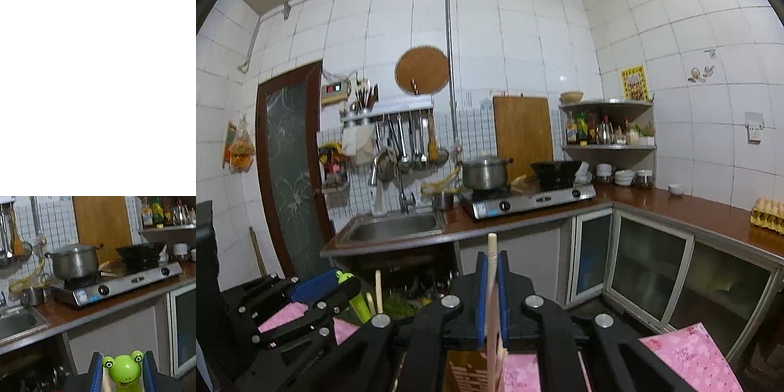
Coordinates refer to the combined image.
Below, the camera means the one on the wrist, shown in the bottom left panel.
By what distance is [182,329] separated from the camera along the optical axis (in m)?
1.286

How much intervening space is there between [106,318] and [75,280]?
0.274 meters

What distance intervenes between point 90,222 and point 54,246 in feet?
1.005

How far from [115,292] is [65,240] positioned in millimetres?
600

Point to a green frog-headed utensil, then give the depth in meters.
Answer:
(127, 381), 0.110 meters

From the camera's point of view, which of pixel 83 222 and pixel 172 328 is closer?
pixel 172 328

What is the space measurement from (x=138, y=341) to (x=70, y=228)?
2.819 feet

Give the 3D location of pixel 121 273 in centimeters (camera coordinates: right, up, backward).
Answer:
(12.7, 11.7, -122.5)

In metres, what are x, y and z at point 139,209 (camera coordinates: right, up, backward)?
(0.327, 0.698, -1.710)

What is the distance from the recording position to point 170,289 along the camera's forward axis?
1.157 m

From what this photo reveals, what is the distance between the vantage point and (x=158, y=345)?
128.7cm

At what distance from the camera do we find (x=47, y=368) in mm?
1244

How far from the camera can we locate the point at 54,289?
1228mm

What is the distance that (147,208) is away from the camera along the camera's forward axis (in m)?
1.657

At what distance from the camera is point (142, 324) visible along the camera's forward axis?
1184 millimetres

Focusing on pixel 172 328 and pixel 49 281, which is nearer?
pixel 172 328

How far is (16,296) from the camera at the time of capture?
1277mm

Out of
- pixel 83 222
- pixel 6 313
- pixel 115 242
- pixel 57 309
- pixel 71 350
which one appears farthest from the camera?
pixel 115 242
